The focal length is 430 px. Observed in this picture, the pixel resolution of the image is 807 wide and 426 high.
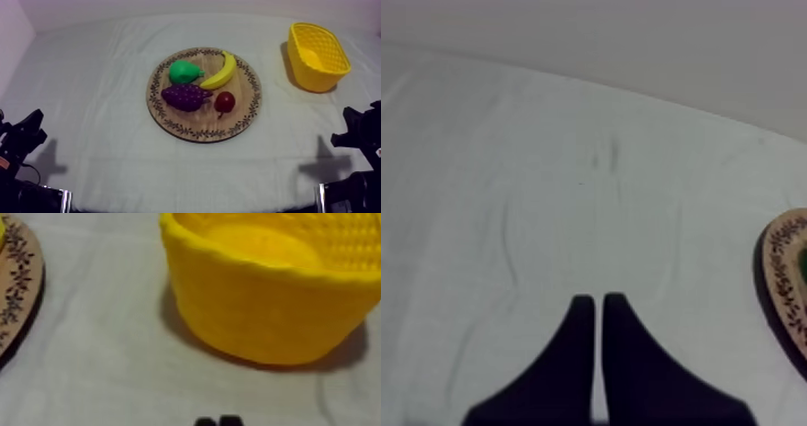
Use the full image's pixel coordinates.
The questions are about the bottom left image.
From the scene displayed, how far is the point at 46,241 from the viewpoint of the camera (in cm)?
41.8

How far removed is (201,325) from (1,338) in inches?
6.14

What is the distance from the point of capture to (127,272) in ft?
1.300

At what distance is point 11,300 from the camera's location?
0.340 meters

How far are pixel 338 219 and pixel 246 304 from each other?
19.2 cm

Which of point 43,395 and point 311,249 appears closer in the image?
point 43,395

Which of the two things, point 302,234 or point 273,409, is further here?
point 302,234

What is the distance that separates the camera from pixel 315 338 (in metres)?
0.302

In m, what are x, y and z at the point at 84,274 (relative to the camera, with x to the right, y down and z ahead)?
(-0.098, -0.041, 0.388)

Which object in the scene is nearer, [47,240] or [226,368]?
[226,368]

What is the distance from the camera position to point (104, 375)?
0.313 m

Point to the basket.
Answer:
(281, 257)

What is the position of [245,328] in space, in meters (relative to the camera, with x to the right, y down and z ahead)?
(0.039, 0.007, 0.299)

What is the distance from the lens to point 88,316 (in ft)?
1.156

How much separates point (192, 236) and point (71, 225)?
0.227m

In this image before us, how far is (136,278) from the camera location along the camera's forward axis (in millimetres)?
391

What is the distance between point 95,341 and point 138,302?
56mm

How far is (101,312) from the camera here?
0.357 meters
